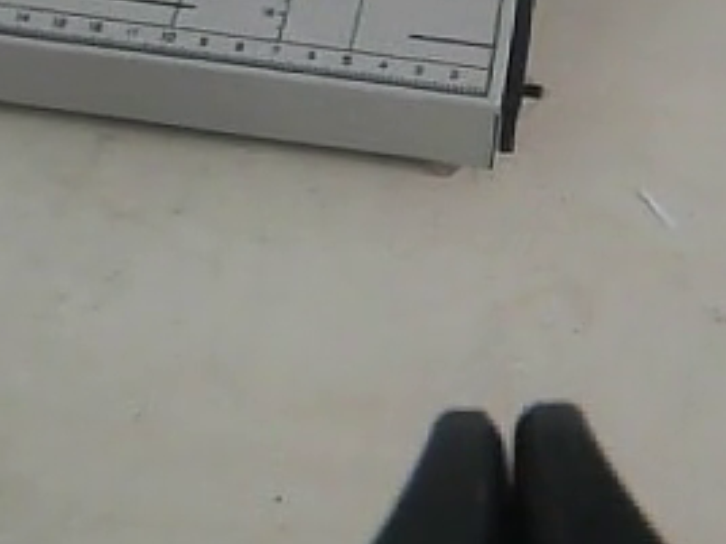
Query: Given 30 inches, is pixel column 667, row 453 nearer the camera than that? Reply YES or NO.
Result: YES
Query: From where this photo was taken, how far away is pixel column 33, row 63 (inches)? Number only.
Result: 15.1
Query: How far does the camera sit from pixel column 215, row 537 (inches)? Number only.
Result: 13.6
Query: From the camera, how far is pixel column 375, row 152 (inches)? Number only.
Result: 15.5
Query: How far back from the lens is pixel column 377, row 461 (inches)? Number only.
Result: 13.9
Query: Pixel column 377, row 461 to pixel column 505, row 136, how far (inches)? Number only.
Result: 3.9
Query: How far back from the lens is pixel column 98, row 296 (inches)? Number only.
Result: 14.9
